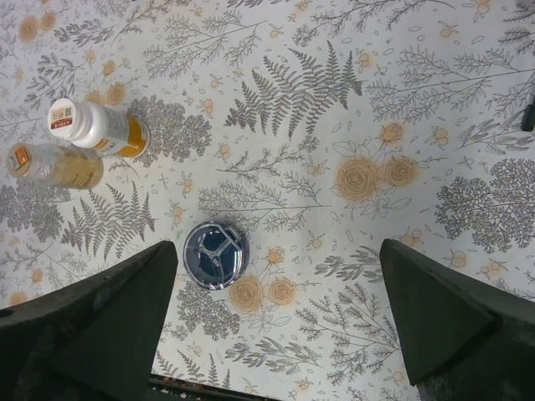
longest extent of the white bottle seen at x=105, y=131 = 10.8 centimetres.
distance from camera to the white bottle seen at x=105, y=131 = 38.3 centimetres.
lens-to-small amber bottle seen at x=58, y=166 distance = 41.0 centimetres.
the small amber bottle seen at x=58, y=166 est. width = 4.9 centimetres.
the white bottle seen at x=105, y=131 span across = 4.5 centimetres.
